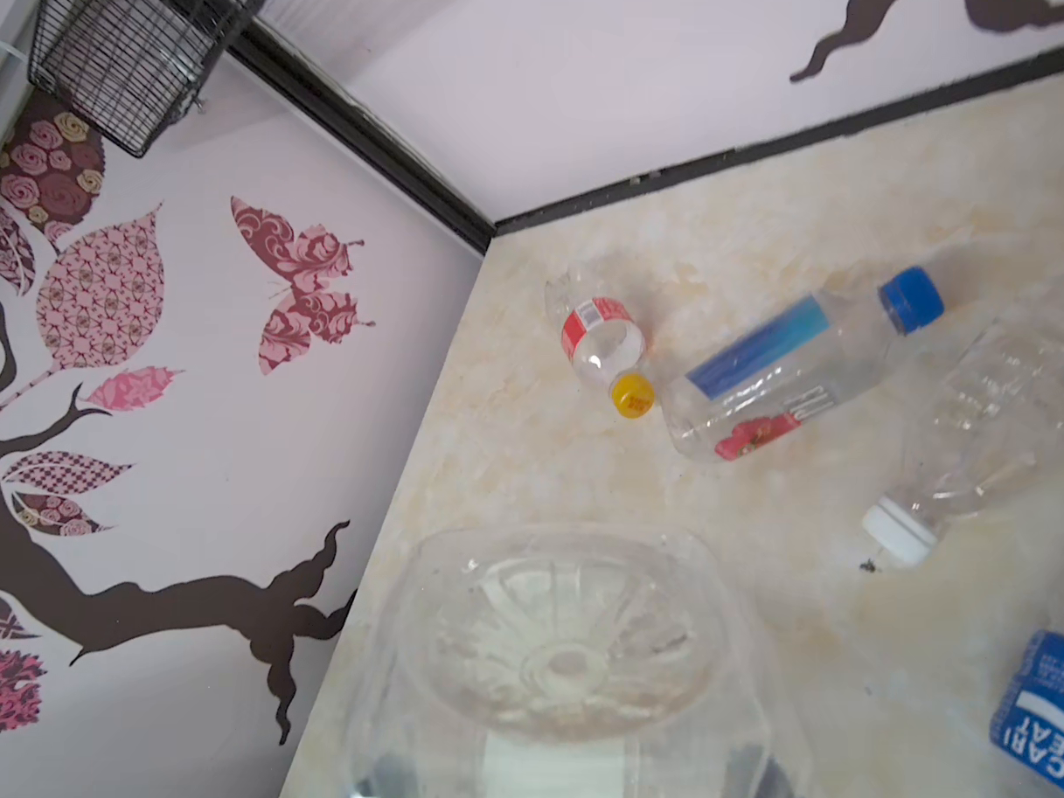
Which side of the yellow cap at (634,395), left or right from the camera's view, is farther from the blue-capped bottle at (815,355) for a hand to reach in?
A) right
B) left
B
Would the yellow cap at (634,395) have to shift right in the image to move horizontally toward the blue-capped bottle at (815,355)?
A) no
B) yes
B
